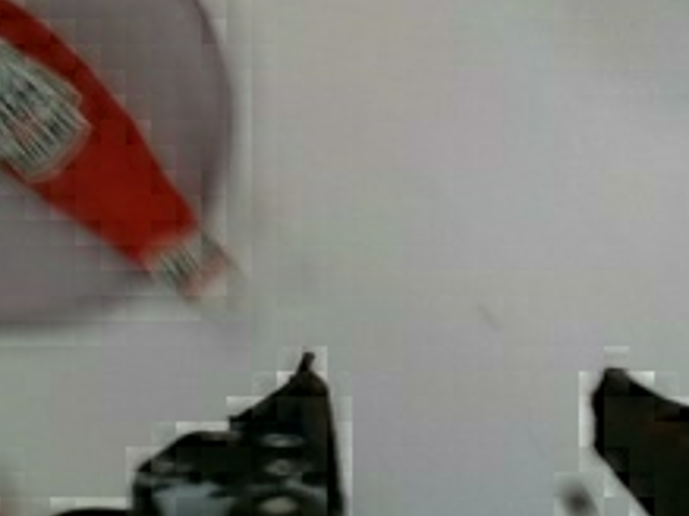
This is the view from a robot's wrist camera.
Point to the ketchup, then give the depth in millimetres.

(45, 130), 488 millimetres

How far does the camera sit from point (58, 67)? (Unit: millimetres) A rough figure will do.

around 493 millimetres

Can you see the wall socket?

no

